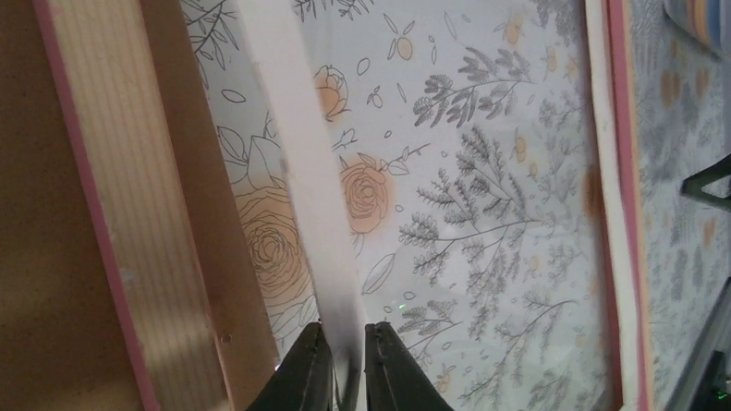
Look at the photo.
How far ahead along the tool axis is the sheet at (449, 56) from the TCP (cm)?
12
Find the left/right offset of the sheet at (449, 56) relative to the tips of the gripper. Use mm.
right by 46
